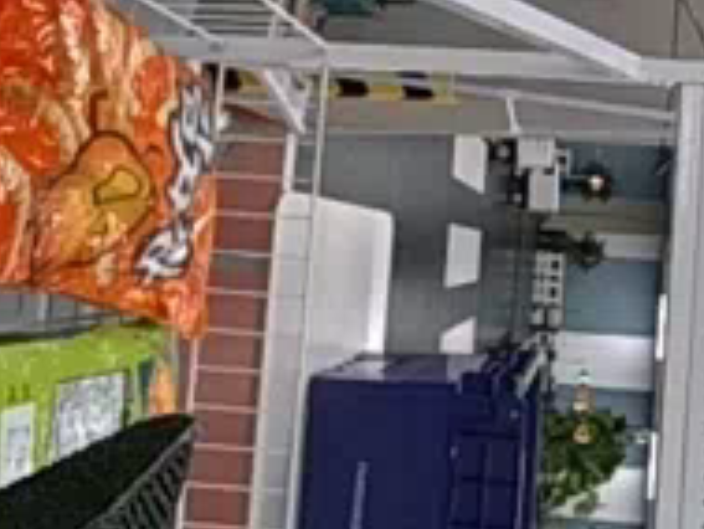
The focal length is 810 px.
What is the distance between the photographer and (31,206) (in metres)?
0.370

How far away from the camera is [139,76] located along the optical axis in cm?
43.0

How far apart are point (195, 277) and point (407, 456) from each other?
739 millimetres

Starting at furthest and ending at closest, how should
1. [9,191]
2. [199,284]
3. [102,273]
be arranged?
[199,284] > [102,273] > [9,191]

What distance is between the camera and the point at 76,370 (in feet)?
1.429

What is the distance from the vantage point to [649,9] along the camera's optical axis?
6.596ft

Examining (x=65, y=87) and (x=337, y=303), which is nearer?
(x=65, y=87)

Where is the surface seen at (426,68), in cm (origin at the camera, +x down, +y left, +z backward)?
(-13.7, -5.2, -55.9)

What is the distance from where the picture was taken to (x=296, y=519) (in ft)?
4.086

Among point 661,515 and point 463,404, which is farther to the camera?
point 463,404

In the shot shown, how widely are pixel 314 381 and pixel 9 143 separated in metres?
0.910

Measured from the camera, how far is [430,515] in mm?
1179

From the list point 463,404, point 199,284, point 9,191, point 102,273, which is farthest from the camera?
point 463,404

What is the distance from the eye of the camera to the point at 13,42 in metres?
0.367

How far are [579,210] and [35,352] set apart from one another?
9.907 m

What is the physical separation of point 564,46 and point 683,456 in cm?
28.5

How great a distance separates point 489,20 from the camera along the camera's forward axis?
42.8 centimetres

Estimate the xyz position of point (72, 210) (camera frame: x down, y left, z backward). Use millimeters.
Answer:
(-26, 124, -399)

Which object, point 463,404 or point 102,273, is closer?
point 102,273

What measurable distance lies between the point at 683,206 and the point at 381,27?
188.8 cm

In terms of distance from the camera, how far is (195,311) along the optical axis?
539mm

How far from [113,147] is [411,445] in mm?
860

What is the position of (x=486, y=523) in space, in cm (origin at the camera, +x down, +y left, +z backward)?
(36.6, -19.3, -115.6)
